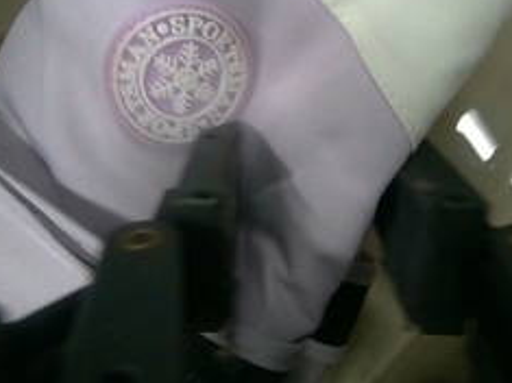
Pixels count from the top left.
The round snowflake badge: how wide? roughly 2.7 cm
